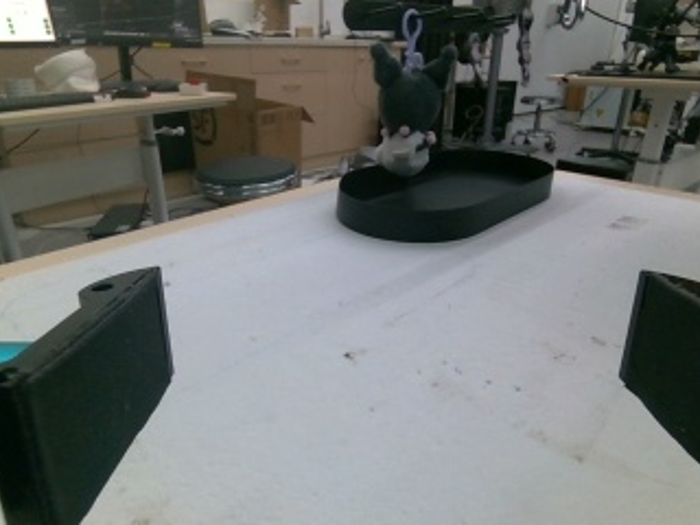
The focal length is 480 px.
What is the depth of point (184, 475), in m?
0.187
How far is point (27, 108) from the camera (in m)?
1.286
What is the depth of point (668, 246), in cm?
41.0
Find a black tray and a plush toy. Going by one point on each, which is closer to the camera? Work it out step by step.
Black tray: pixel (475, 187), depth: about 57.6 cm
Plush toy: pixel (410, 84), depth: about 46.3 cm
Depths: 46.3 < 57.6
Answer: plush toy
